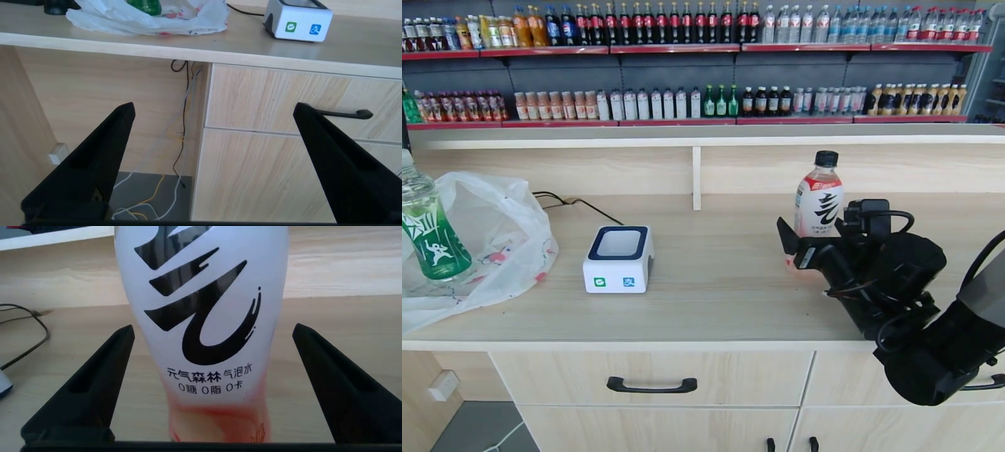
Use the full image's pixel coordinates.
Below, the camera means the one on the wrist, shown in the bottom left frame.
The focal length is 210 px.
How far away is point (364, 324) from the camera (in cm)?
29.7

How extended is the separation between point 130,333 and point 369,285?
435 millimetres

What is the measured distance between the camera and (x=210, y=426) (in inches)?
3.66

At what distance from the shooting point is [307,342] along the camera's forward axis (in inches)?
4.13

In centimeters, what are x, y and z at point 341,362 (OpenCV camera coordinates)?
(6.0, 1.0, 8.7)

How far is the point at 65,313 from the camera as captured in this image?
496 millimetres

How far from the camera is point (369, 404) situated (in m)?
0.069

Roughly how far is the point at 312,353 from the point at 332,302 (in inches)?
13.09

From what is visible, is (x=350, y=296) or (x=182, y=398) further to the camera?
(x=350, y=296)

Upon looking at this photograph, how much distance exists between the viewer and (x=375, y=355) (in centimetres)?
23.8

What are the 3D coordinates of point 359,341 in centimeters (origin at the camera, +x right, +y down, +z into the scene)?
(20.5, 0.1, 26.4)

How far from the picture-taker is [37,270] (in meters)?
0.506

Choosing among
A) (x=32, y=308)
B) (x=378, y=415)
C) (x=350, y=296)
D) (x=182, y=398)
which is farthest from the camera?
(x=32, y=308)

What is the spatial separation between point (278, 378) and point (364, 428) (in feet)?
0.519

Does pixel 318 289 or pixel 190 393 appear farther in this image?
pixel 318 289

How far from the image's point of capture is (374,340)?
26.2cm

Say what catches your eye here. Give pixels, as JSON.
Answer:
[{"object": "bottle", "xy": [204, 320]}]

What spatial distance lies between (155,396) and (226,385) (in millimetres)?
157
